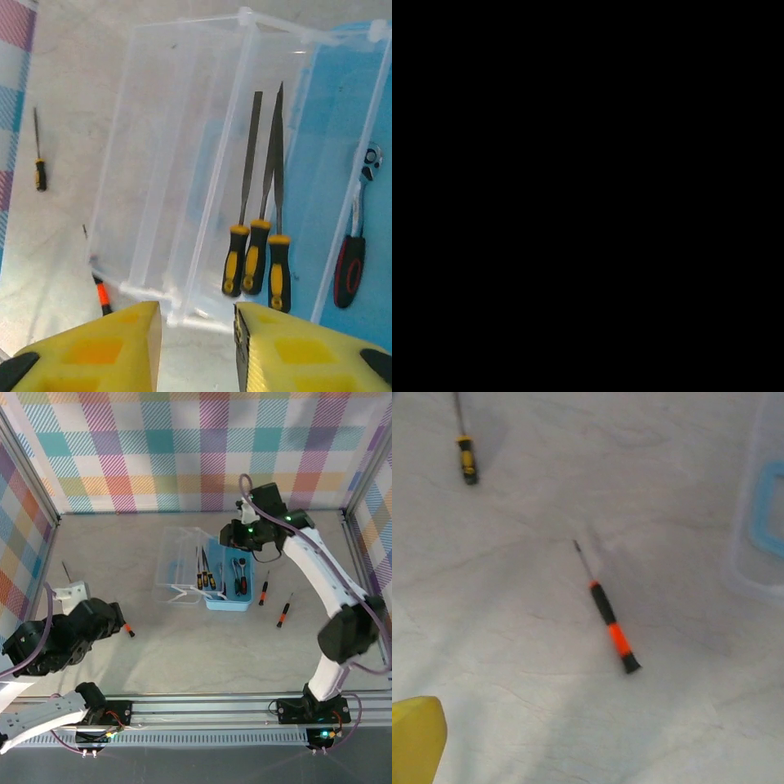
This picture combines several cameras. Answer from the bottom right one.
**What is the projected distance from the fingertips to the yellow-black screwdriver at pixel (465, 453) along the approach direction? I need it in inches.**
Around 13.8 inches

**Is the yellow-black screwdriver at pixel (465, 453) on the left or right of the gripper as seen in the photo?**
Left

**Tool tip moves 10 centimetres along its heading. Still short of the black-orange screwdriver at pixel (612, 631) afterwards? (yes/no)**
Yes

